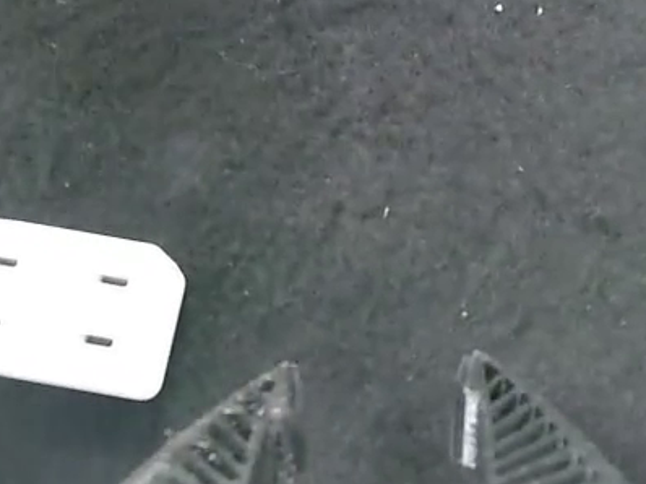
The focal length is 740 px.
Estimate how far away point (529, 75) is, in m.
0.18
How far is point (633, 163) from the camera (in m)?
0.18
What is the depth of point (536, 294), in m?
0.17
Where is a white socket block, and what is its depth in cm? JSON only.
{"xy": [34, 307], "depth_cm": 14.3}
